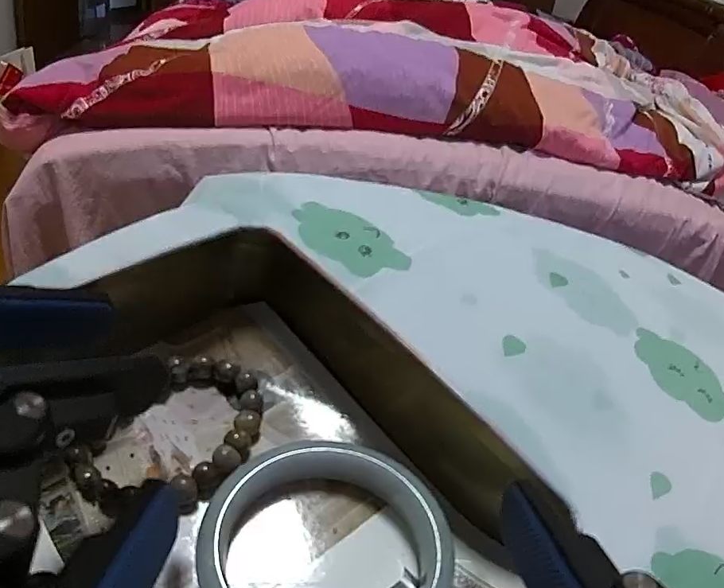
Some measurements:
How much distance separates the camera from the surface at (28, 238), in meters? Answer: Roughly 0.641 m from the viewpoint.
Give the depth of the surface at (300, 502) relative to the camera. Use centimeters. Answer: I'd estimate 14.0 cm.
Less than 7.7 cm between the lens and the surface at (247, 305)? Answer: no
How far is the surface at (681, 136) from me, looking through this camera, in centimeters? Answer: Roughly 94.7 cm from the viewpoint.
